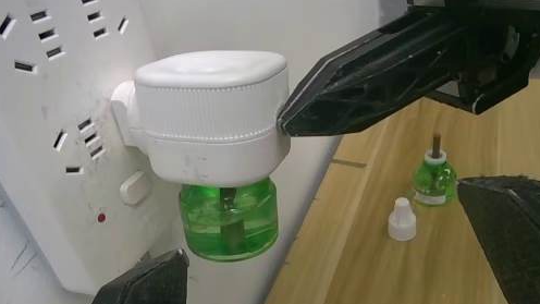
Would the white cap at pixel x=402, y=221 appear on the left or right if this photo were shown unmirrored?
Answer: right
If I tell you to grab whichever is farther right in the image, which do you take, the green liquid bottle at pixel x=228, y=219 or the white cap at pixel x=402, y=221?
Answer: the white cap
